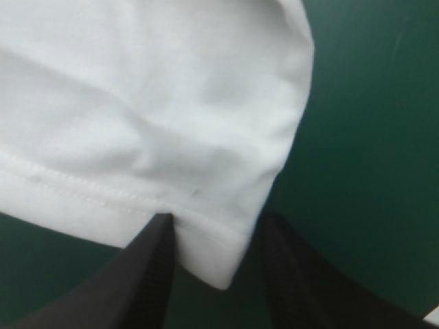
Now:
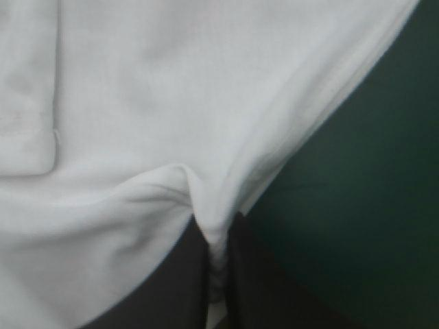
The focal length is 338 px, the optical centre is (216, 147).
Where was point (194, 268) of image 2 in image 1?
on the gripper
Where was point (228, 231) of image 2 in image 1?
on the gripper
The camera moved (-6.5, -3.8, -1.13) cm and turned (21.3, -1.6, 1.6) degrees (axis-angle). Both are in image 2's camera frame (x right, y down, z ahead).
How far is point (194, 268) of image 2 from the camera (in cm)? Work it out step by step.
Match in image 1: it moves with the camera, so can't triangulate
Depth ≈ 8.1 cm
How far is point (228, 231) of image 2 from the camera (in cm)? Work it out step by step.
Match in image 1: it moves with the camera, so can't triangulate
Depth ≈ 10.1 cm
